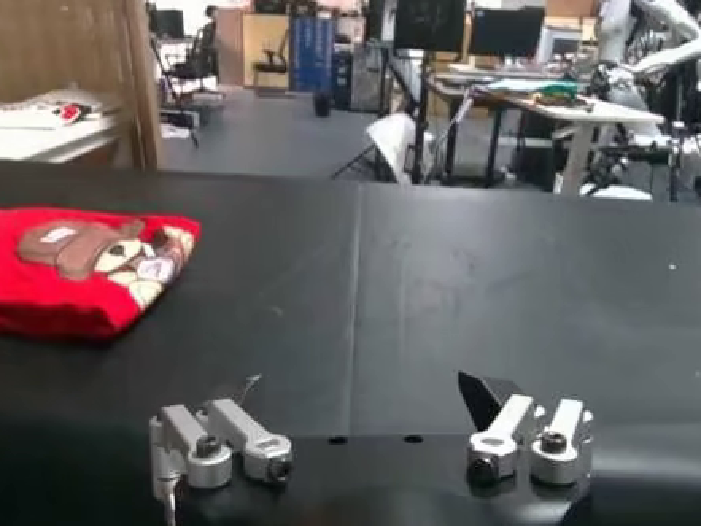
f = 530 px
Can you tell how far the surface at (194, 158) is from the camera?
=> 4.1 m.
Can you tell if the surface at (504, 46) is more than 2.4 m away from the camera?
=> Yes.
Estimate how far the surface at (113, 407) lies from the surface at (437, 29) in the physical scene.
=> 2.3 m.
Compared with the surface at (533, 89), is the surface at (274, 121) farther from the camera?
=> Yes.
